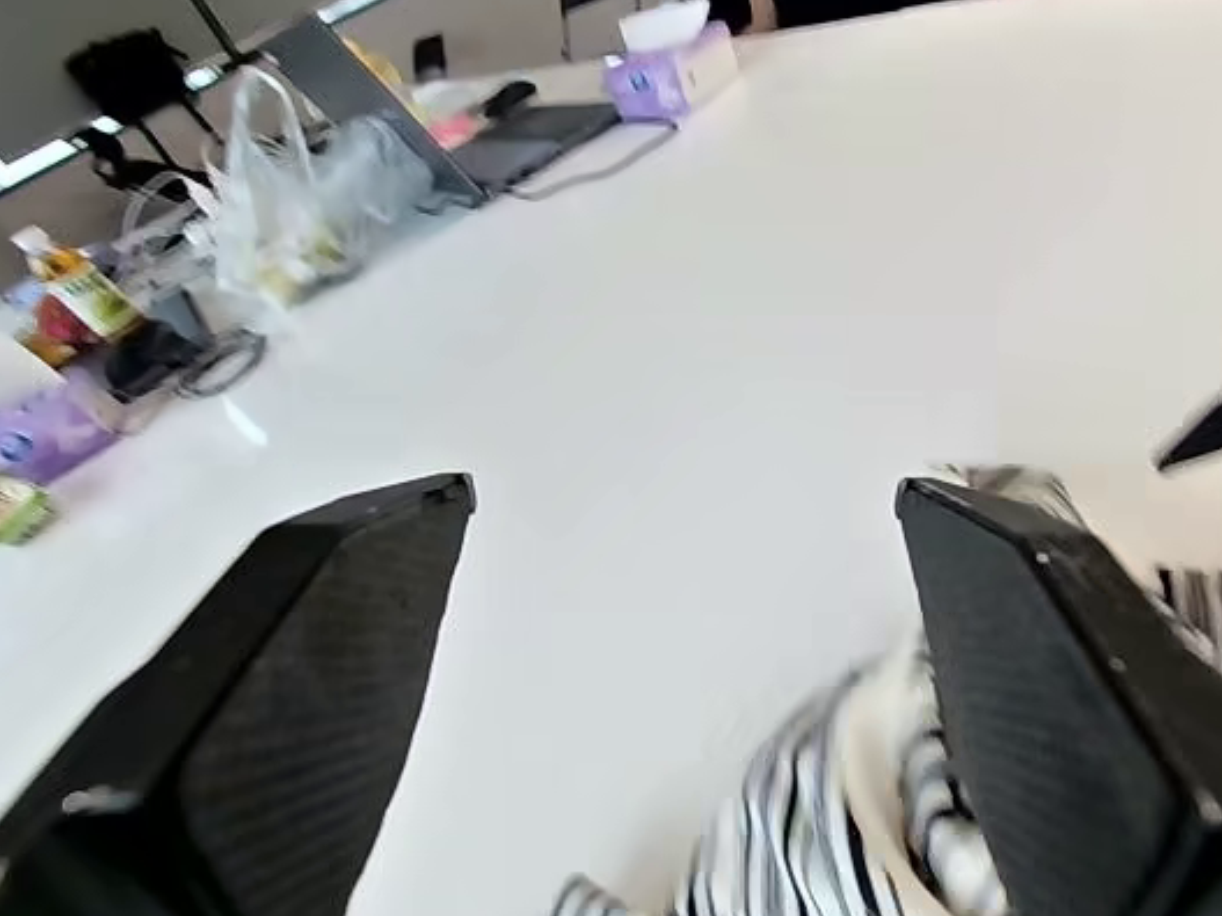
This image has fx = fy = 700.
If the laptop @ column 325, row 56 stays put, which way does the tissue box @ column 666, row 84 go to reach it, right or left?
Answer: left
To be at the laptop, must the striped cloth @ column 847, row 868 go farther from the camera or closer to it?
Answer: farther
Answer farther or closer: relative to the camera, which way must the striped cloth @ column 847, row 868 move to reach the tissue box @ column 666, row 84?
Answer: farther
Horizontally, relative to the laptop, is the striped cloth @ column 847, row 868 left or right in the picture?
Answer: right
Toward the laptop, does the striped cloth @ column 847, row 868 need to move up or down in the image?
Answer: up
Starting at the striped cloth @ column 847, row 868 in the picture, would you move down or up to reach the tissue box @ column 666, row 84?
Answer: up
